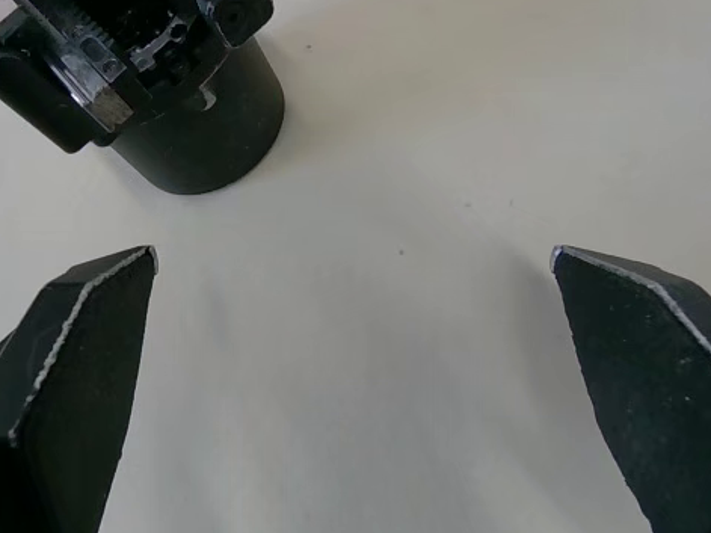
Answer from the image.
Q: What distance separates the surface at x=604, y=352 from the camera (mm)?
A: Roughly 90 mm.
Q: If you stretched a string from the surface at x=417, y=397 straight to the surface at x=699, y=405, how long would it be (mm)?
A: Somewhere around 65 mm.
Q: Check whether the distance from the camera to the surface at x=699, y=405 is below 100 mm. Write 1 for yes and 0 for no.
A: 1
